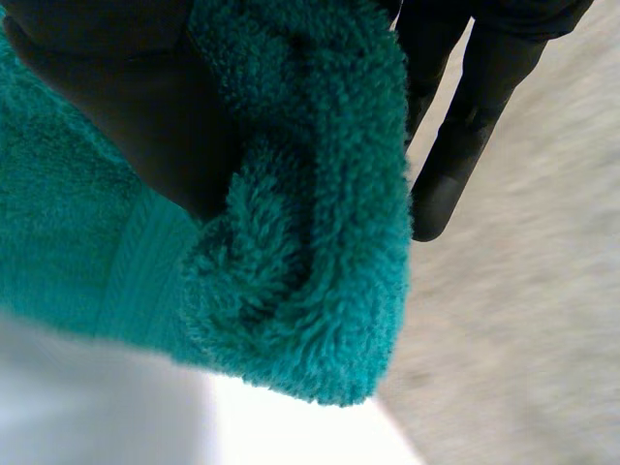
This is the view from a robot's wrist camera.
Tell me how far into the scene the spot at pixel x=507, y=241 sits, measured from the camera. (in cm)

52.6 centimetres

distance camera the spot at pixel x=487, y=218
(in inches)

21.3 inches

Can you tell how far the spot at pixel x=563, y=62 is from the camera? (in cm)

54.2 centimetres

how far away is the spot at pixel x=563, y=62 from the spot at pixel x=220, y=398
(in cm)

62.2 centimetres

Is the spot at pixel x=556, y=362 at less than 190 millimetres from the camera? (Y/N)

N

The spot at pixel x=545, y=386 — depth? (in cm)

47.6 centimetres

